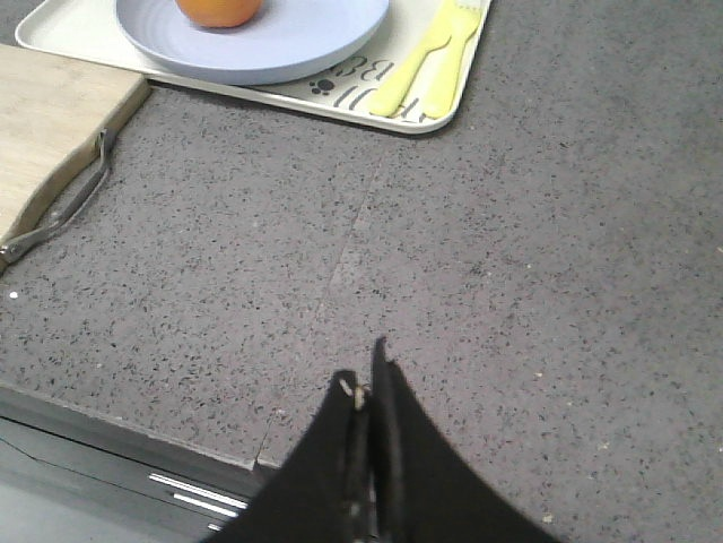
**Question:** At what distance from the camera does the point at (316, 208) appear (inches)?
**Answer:** About 14.6in.

**Question:** For this image, determine the depth of the point at (397, 434). In inches, please.
**Answer:** About 3.4in.

**Question:** Depth of the point at (278, 232) from the viewer (inches)?
**Answer:** About 14.1in.

**Question:** Assess if the point at (89, 295) is at a larger distance from the camera than the point at (593, 179).
**Answer:** No.

**Question:** Distance of the point at (397, 434) relative to the point at (275, 119) (inches)?
**Answer:** About 14.5in.

**Question:** What's the distance from my viewpoint to the point at (275, 119) (inches)?
**Answer:** About 16.6in.

**Question:** How far into the scene is the point at (599, 283), counting from the camera (inches)?
**Answer:** About 13.2in.

